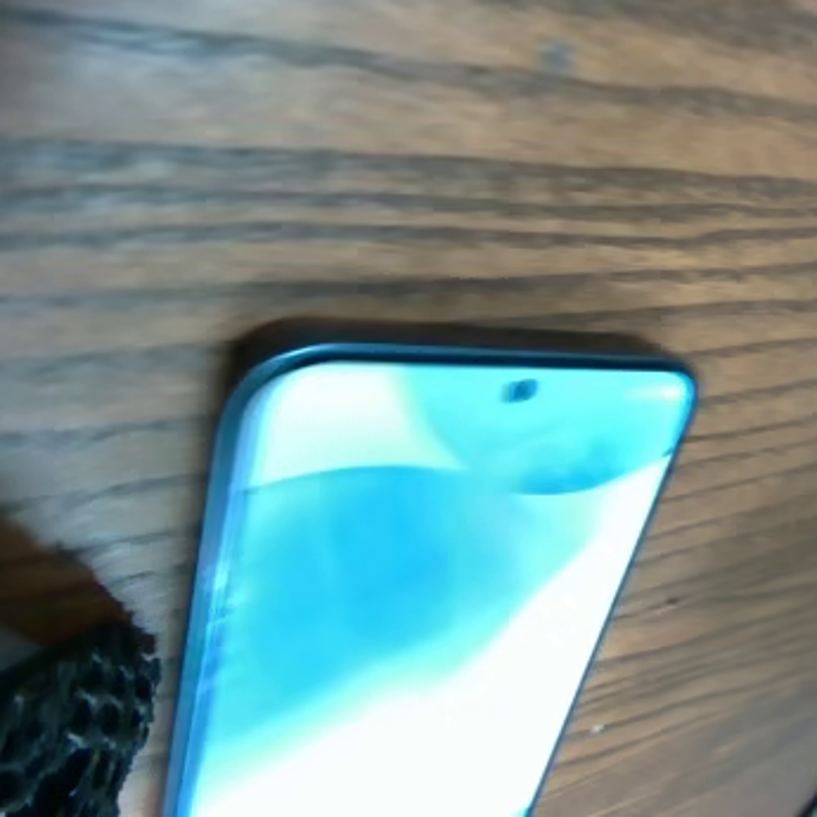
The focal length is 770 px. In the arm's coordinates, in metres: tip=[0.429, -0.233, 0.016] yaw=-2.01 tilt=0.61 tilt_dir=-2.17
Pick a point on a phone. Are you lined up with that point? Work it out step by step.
Phone: at (444, 453)
Where the gripper would land if lowered straight down: (425, 567)
Error right in the picture: about 0.004 m
Error up in the picture: about 0.019 m
Picture right, in the arm's axes = (cos(yaw), sin(yaw)) = (cos(-2.01), sin(-2.01)) = (-0.425, -0.905)
Picture up, in the arm's axes = (-sin(yaw), cos(yaw)) = (0.905, -0.425)
Move = error right * picture right + error up * picture up = 0.004 * (-0.425, -0.905) + 0.019 * (0.905, -0.425) = (0.015, -0.012) m
New position = tip + move = (0.429, -0.233) + (0.015, -0.012) = (0.444, -0.245) m
Length of the move = sqrt(0.015^2 + (-0.012)^2) = 0.019 m
Lined up (within 0.02 m)? 0.019 < 0.02, so yes
